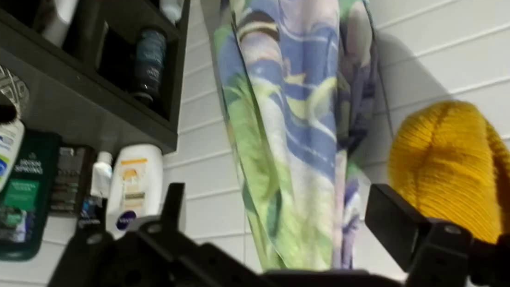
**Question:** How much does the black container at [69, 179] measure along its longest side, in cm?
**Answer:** 13.7 cm

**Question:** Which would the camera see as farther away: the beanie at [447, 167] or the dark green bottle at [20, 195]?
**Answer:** The dark green bottle

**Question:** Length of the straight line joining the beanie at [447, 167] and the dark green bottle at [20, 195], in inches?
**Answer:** 23.1 in

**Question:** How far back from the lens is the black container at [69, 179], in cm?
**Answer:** 63.9 cm

